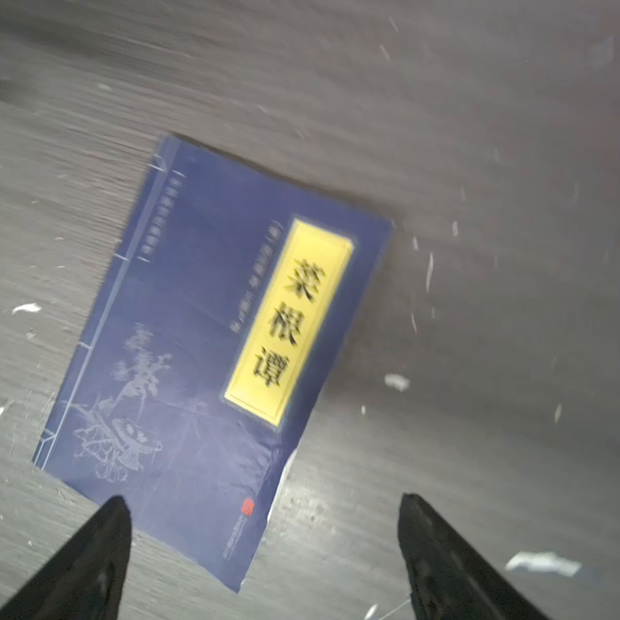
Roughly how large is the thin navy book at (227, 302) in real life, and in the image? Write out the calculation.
Real size ≈ 18.1 cm
Edges: (136, 527), (279, 177)
Size in the image = √((279 - 136)² + (527 - 177)²) = 378 px
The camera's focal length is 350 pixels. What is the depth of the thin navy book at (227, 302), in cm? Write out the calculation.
Distance = focal length × real size / size in the image = 350 × 18.1 / 378 = 16.8 cm
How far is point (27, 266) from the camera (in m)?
0.197
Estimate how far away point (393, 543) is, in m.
0.179
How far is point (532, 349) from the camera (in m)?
0.175
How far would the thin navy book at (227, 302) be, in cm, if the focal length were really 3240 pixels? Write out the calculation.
Distance = focal length × real size / size in the image = 3240 × 18.1 / 378 = 155.1 cm
